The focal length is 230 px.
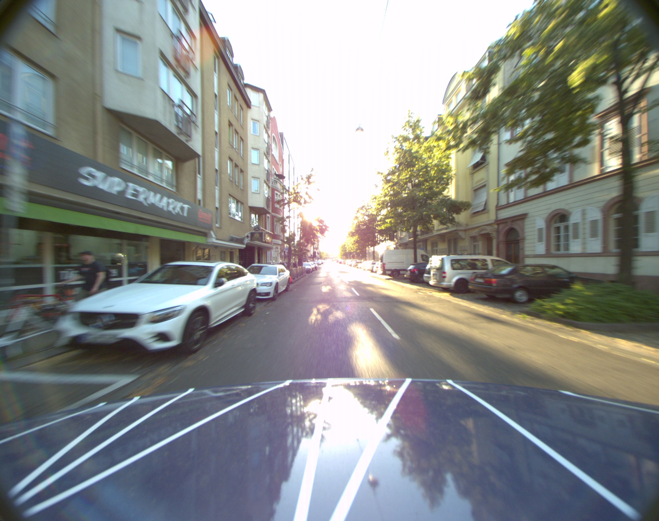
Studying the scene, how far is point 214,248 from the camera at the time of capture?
14792 millimetres

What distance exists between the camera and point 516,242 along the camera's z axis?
1541 centimetres

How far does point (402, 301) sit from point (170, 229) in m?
10.2

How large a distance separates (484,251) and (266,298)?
17664mm

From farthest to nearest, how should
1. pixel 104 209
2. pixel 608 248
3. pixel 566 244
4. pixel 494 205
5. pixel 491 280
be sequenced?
pixel 494 205, pixel 566 244, pixel 608 248, pixel 491 280, pixel 104 209

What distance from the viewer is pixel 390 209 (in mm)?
20456

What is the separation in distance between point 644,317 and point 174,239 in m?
14.6

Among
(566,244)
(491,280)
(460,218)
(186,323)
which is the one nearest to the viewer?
(186,323)

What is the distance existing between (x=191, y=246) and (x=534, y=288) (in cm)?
1536

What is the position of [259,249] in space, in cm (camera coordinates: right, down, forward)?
(-727, -138, 2362)

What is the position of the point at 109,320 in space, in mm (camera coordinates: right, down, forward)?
(-3198, 829, 3340)

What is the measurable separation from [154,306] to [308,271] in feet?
86.5

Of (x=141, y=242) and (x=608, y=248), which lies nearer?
(x=141, y=242)

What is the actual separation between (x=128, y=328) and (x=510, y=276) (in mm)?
10656

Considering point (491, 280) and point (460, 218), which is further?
point (460, 218)

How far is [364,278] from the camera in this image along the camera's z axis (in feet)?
68.8

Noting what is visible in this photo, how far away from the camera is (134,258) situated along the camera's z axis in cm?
997

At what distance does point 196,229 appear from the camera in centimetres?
1081

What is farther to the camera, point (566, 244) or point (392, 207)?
point (392, 207)

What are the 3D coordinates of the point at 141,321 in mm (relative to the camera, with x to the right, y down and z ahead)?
(-2793, 856, 3418)

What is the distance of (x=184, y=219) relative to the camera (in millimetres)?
9836

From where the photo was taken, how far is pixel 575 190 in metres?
11.5

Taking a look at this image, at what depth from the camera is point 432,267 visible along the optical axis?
12.0 meters
